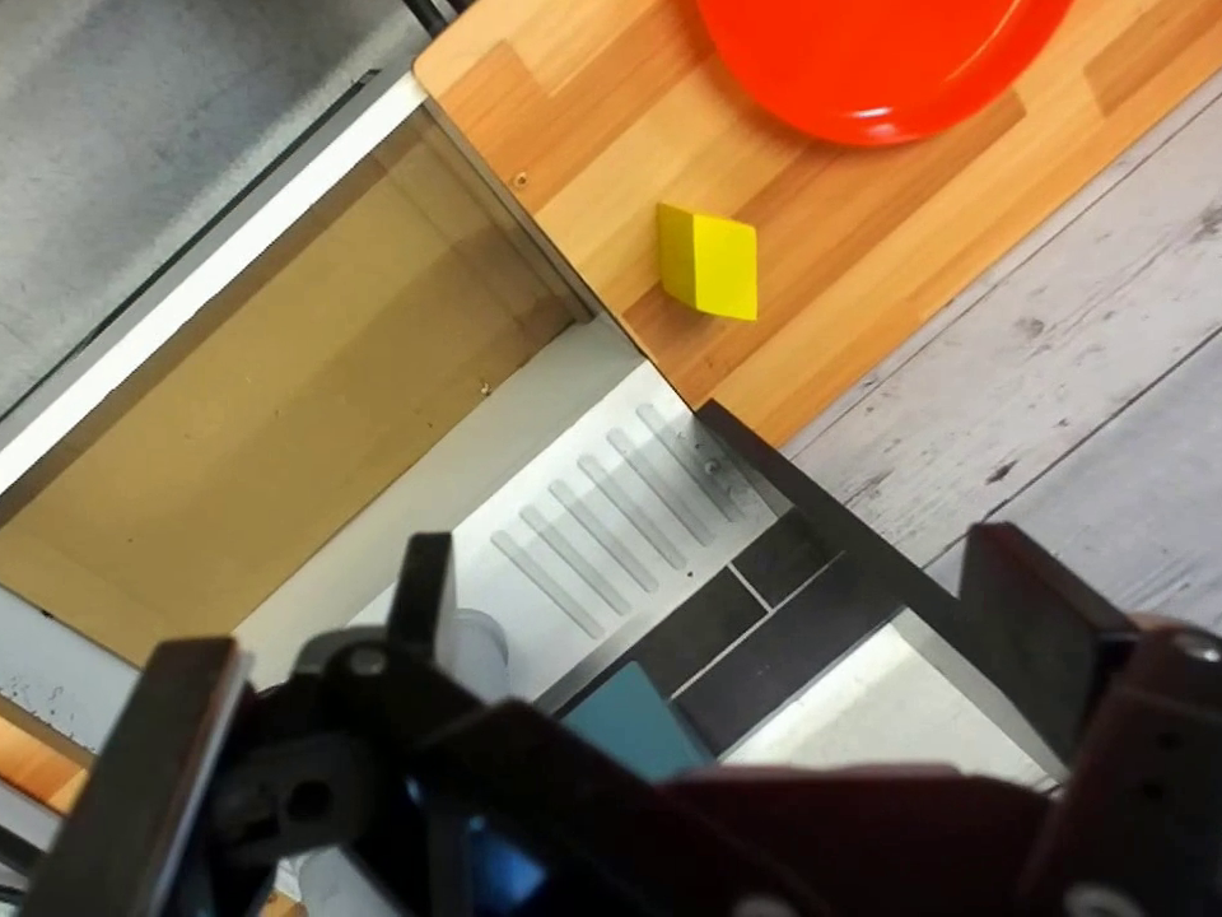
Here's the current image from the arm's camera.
<question>Planning a pinch grasp on the yellow block: how wide is it? No need to be exact. Reply in plain English.</question>
<answer>A gripper closing on the yellow block needs an opening of about 45 millimetres.</answer>
